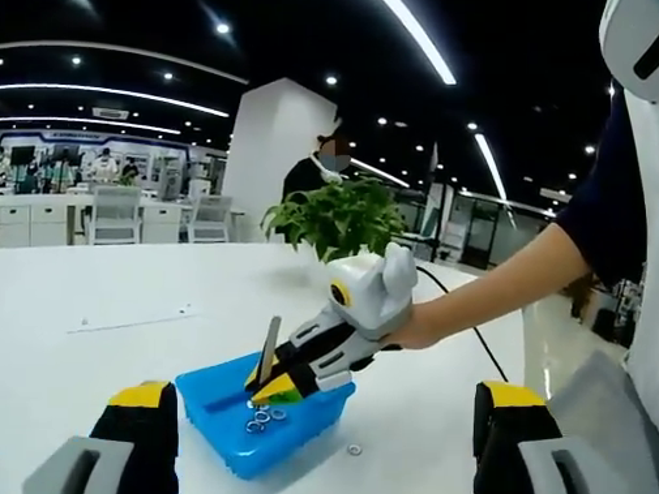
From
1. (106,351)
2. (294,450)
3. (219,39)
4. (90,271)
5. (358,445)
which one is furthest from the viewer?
(219,39)

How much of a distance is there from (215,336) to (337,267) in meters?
0.29

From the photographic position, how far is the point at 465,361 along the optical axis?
47.8cm

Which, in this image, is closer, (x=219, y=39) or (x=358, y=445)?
(x=358, y=445)

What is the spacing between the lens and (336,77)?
3.21 metres

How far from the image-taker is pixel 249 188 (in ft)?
11.01

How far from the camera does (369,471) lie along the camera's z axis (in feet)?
0.69

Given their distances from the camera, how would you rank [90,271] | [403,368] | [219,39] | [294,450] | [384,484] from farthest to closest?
[219,39], [90,271], [403,368], [294,450], [384,484]

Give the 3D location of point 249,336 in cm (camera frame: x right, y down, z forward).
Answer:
(-13.8, 15.5, 44.5)

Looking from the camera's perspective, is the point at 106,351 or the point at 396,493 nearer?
the point at 396,493

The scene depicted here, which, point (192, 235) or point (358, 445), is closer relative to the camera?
point (358, 445)

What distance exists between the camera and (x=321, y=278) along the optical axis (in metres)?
0.92

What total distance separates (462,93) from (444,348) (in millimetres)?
3521

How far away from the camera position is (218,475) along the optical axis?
0.17 meters

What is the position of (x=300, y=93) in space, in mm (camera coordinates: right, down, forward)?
(-372, -2071, 3274)

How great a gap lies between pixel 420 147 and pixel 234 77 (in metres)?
3.50

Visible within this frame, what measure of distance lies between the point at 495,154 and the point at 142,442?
5312mm

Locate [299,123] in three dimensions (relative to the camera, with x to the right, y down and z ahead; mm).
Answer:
(-389, -1649, 3385)

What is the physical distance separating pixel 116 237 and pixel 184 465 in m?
2.41

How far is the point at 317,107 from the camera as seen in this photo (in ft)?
11.59

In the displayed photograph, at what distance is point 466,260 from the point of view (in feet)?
17.29

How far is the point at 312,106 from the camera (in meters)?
3.46

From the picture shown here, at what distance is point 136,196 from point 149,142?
415.2 centimetres
